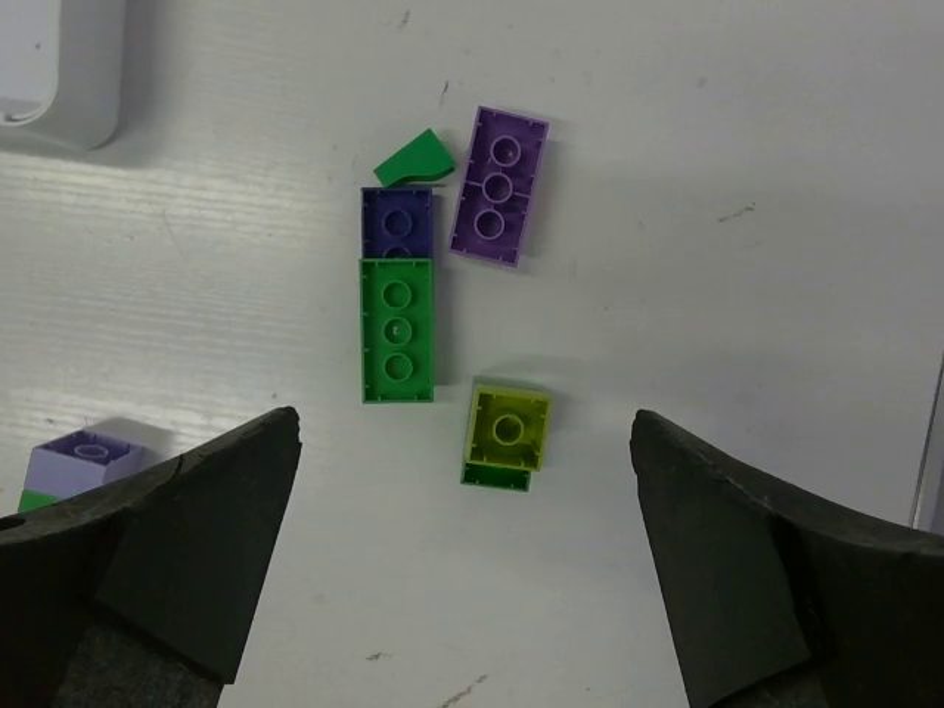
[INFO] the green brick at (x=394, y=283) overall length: 2.5 inches
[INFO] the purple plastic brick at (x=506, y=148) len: 2.5 inches
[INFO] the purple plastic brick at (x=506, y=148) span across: 1.2 inches
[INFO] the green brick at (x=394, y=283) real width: 1.2 inches
